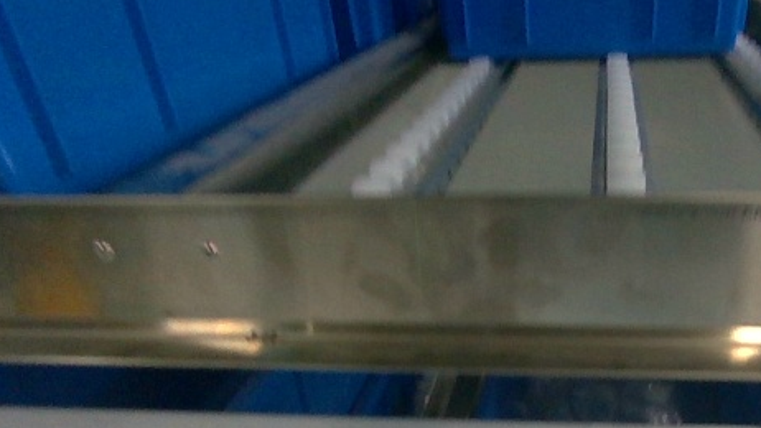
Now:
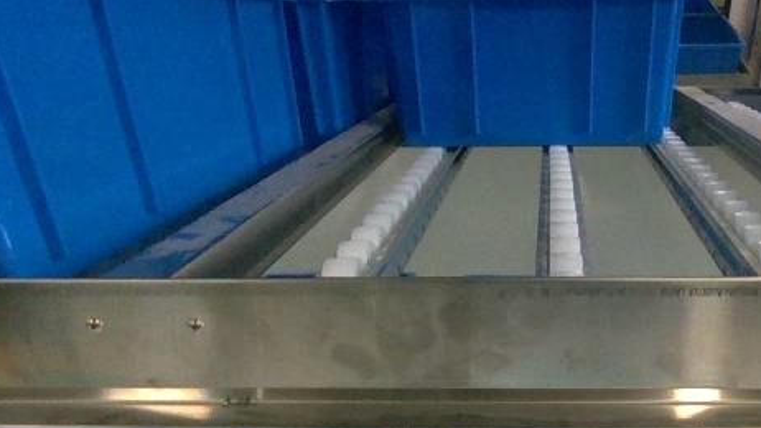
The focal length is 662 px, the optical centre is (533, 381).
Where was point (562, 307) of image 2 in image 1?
[622, 230]
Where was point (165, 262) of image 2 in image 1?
[178, 178]
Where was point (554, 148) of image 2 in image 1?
[612, 59]
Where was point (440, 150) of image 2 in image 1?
[487, 62]
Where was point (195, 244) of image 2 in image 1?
[212, 160]
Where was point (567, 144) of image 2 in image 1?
[627, 52]
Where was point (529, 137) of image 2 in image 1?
[585, 45]
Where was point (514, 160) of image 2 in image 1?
[569, 73]
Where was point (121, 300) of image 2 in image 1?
[127, 221]
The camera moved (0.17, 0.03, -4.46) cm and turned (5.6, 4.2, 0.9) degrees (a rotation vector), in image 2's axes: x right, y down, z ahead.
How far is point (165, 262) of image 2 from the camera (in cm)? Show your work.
In image 1: (178, 178)
Lens distortion: small
Without the rotation = (178, 178) rotated by (-5.6, -4.2, -0.9) degrees = (120, 246)
Shift in x = 120 − 165 = -45 px
Pixels from centre = 120 − 533 = -413 px
Depth = (focal length × move right − pixels from centre × move ahead) / shift = (662 × 0.17 − (-413) × (-4.46)) / (-45) = (112.54 − 1841.98) / (-45) = -1729.44 / (-45) = 38.4 cm
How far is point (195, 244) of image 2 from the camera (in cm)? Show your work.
In image 1: (212, 160)
Lens distortion: small
Without the rotation = (212, 160) rotated by (-5.6, -4.2, -0.9) degrees = (157, 228)
Shift in x = 157 − 195 = -38 px
Pixels from centre = 157 − 533 = -376 px
Depth = (focal length × move right − pixels from centre × move ahead) / shift = (662 × 0.17 − (-376) × (-4.46)) / (-38) = (112.54 − 1676.96) / (-38) = -1564.42 / (-38) = 41.2 cm
